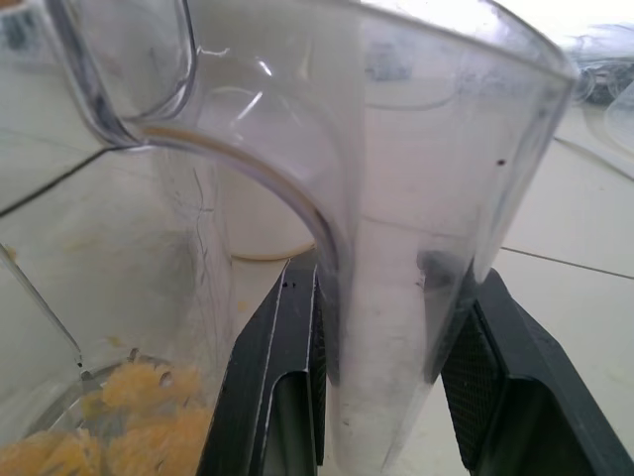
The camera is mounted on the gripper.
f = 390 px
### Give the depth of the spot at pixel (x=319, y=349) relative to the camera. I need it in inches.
2.5 inches

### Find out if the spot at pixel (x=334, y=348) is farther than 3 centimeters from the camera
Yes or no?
Yes

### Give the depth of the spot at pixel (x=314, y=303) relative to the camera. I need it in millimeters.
69 millimeters

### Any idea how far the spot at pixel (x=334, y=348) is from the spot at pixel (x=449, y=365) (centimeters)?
2.2 centimeters

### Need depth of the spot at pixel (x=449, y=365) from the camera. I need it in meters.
0.073 meters

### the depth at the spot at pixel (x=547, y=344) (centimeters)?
6.3 centimeters

